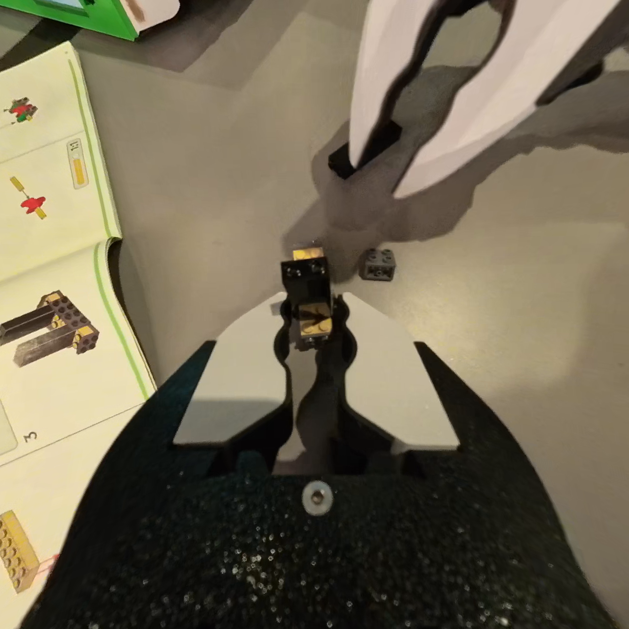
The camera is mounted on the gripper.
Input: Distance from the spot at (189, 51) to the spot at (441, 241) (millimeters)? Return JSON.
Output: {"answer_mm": 253}
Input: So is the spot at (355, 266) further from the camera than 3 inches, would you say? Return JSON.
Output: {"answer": true}
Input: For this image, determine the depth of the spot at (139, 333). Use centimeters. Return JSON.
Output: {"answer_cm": 15.0}
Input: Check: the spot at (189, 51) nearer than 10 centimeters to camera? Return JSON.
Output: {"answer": false}
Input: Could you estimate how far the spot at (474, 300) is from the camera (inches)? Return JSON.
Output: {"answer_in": 5.6}
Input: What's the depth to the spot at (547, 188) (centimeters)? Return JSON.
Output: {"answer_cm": 15.6}
